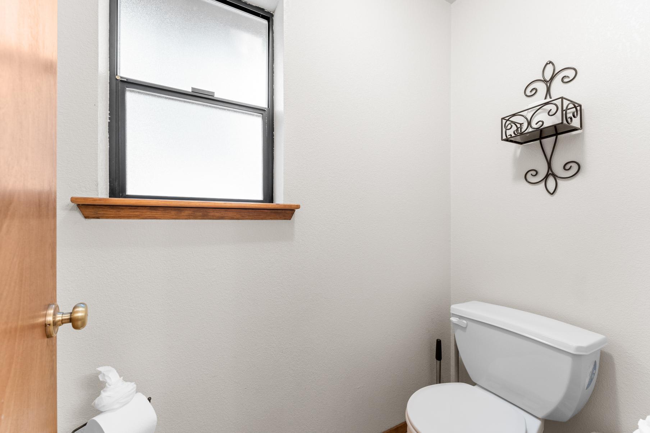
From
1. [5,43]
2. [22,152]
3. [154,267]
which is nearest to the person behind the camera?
[5,43]

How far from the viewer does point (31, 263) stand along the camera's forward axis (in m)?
0.36

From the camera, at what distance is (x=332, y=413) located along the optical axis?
128 cm

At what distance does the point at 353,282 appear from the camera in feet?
4.41

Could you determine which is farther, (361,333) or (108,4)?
(361,333)

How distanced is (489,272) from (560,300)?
0.31 m

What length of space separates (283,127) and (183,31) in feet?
1.64

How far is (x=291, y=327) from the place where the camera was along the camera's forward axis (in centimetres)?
120

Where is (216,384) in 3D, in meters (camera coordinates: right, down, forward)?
(-0.38, 0.59, 1.05)

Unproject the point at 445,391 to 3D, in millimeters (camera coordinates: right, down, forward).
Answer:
(475, 689, 1184)

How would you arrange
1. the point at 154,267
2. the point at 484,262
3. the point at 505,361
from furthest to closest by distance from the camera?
1. the point at 484,262
2. the point at 505,361
3. the point at 154,267

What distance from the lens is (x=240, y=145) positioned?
122cm

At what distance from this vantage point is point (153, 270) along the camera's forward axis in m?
0.96

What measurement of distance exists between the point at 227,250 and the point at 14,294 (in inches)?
30.4

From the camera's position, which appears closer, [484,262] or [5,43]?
[5,43]

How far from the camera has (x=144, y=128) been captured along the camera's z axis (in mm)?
1046

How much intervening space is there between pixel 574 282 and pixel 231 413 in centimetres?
142

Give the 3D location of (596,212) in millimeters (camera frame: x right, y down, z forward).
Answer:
(1047, -15, 1160)

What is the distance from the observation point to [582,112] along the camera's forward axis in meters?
1.20

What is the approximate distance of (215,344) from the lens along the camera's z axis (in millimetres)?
1051

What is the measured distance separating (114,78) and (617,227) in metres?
1.84

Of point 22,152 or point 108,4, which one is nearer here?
point 22,152

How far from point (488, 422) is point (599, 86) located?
130 cm
